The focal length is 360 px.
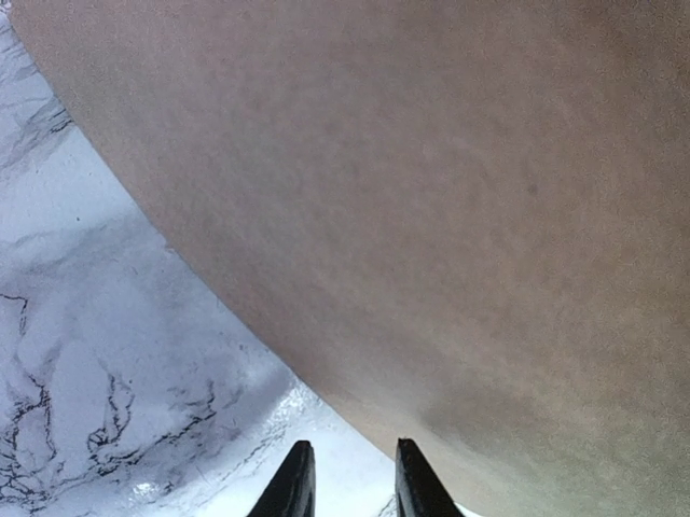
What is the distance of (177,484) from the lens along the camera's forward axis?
9.8 centimetres

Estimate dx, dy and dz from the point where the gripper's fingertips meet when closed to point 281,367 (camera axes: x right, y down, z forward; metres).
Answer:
(-0.025, -0.018, 0.027)

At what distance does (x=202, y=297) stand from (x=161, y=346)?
2.0 centimetres

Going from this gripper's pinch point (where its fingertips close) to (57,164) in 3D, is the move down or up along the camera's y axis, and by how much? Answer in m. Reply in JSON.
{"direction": "up", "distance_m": 0.083}

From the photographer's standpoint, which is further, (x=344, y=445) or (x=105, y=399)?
(x=344, y=445)

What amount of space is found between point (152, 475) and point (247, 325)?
62 mm

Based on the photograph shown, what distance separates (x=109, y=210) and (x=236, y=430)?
81 mm

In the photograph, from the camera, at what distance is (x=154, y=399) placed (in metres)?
0.097

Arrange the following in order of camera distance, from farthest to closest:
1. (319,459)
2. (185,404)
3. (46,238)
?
(319,459) → (185,404) → (46,238)

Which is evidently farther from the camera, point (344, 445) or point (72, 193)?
point (344, 445)

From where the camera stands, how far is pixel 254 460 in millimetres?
113

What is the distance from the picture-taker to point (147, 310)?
0.318 ft

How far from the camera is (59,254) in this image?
8.2 cm

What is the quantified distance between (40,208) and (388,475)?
16.8 centimetres

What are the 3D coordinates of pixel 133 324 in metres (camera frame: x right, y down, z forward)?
(-0.065, 0.018, 0.094)

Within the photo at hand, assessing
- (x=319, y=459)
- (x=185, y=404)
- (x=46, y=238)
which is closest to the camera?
(x=46, y=238)

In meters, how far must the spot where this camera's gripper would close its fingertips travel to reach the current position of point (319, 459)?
0.042

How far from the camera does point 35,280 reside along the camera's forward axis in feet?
0.256

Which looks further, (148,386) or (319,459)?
(319,459)

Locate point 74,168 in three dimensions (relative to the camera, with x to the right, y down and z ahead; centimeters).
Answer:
(-8.2, -2.9, 8.4)

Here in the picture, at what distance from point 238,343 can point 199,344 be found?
0.013 meters

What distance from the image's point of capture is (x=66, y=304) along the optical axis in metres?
0.083

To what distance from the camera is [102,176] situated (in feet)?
0.293

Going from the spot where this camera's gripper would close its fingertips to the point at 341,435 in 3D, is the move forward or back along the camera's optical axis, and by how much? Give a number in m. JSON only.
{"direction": "forward", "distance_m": 0.038}

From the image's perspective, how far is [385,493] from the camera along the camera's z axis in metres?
0.143

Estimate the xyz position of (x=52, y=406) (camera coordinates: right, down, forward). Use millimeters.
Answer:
(-91, 43, 79)
